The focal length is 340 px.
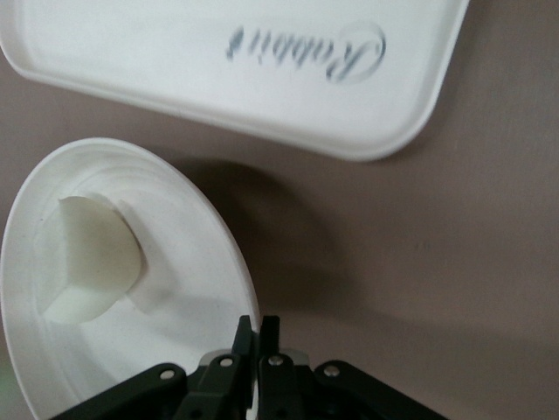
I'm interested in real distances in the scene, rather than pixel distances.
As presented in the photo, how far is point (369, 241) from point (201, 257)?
0.304 feet

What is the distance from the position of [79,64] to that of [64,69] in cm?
1.6

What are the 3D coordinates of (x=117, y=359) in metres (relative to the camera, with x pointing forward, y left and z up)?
(0.224, 0.110, -0.099)

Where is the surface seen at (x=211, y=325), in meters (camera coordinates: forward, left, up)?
(0.189, 0.039, -0.064)

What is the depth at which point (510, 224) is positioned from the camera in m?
0.156

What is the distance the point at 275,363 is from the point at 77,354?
189 mm

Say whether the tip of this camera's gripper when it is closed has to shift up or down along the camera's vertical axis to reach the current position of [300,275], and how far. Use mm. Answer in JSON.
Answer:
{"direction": "up", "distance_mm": 22}

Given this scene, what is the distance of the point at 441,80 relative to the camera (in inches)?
5.80

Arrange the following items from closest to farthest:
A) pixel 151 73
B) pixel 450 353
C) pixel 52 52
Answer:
pixel 450 353, pixel 151 73, pixel 52 52

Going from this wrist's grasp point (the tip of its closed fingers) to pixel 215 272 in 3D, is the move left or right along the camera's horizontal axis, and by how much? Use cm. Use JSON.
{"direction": "left", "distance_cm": 2.5}

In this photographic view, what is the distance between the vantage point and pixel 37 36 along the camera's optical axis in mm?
235

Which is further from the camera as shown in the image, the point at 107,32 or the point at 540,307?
the point at 107,32

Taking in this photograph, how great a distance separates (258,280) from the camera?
0.683 feet

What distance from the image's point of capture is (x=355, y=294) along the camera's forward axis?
0.191 metres

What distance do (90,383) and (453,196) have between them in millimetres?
255

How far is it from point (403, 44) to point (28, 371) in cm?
29.8

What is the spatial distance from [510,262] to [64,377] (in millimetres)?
283

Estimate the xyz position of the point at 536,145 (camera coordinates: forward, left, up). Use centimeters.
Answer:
(14.7, -11.2, 2.9)

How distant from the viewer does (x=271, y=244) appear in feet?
0.661

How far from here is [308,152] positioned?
0.182m

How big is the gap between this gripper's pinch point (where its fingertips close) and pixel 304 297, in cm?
4.6

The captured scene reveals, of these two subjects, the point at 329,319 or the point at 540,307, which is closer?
the point at 540,307

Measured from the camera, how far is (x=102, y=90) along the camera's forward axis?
22.2 centimetres

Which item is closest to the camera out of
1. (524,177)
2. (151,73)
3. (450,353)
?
(524,177)

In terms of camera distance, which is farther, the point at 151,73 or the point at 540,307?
the point at 151,73

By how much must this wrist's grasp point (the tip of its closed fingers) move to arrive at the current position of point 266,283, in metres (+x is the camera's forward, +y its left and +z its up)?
(0.043, -0.002, 0.016)

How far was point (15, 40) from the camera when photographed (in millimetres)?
238
